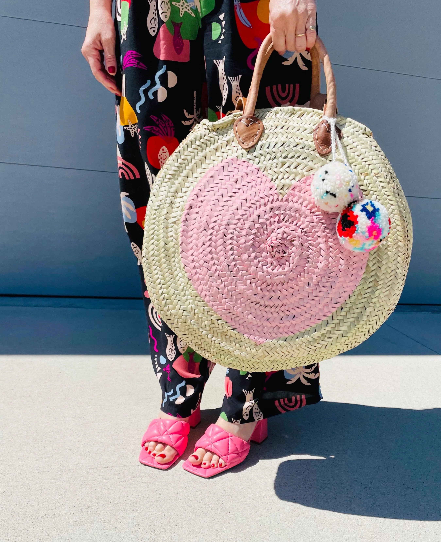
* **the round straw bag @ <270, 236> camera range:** 121.9 centimeters
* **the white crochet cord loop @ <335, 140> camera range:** 119.8 centimeters
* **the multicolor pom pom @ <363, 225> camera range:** 113.4 centimeters
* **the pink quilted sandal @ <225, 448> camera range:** 144.8 centimeters
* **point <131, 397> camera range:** 172.1 centimeters
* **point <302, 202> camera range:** 121.5 centimeters
